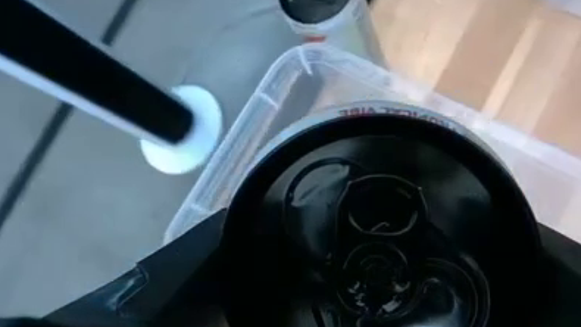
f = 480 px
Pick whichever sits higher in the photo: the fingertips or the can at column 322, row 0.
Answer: The can at column 322, row 0.
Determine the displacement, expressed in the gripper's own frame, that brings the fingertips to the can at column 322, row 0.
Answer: 0.001 m to the right, 0.041 m up, 0.243 m forward.
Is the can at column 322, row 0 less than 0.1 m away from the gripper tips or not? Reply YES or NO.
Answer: NO.
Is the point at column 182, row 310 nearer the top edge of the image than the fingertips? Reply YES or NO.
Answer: NO.
